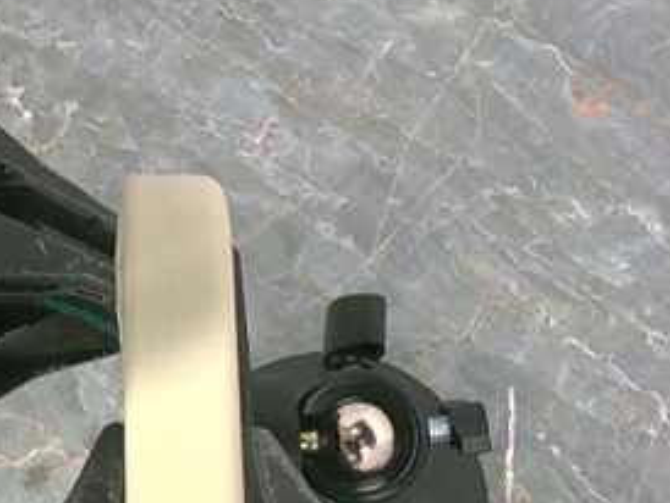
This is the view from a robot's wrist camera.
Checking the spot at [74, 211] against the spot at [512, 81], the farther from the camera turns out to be the spot at [512, 81].
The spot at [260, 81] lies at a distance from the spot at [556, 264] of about 0.148 m.
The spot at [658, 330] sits 0.392 m from the camera.
